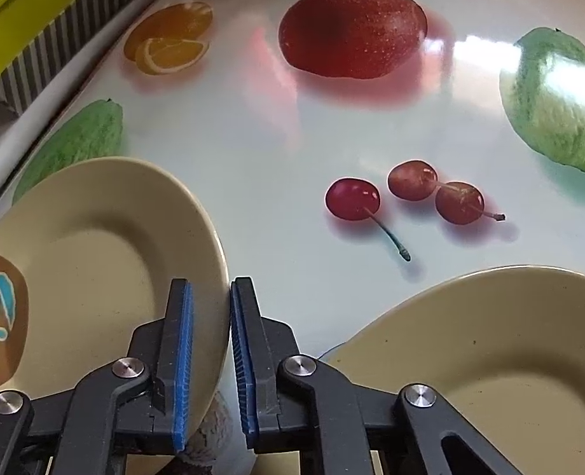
Q1. Estimate how far from the lens the surface at column 272, row 102 is. Reply in plain English.
A1. Roughly 17.6 cm from the viewpoint.

Q2. Between the surface at column 272, row 102 and the surface at column 488, row 41, how far is it? Reply in plain English.
A2. They're about 11.9 cm apart.

Q3. Looking at this photo, would you say the surface at column 90, row 224 is nearer to the camera than the surface at column 28, row 135? Write 1 for yes and 0 for no.
A3. 1

Q4. What's the range from the camera to the surface at column 488, row 41? Reply in plain English.
A4. Depth: 16.5 cm.

Q5. The surface at column 171, row 81: less than 9 cm from camera? Write 1 for yes and 0 for no.
A5. 0

Q6. Find the depth of the surface at column 77, row 427. Reply in plain English.
A6. The surface at column 77, row 427 sits about 5.7 cm away.

